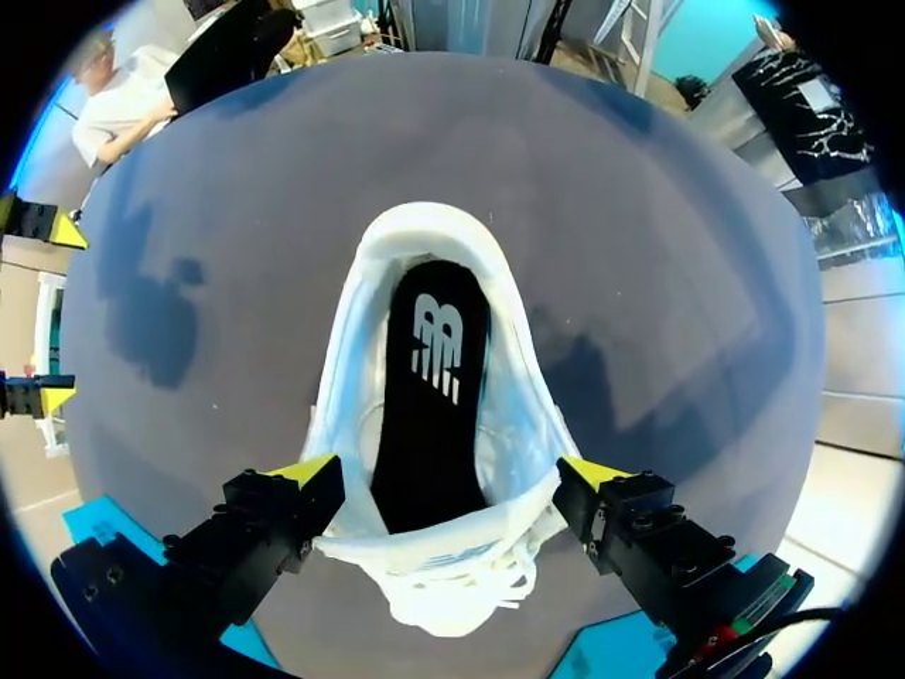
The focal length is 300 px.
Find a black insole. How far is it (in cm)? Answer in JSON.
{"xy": [426, 426], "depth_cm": 16.7}
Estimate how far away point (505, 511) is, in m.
0.09
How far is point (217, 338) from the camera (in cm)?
20.4
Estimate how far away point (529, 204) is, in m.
0.21
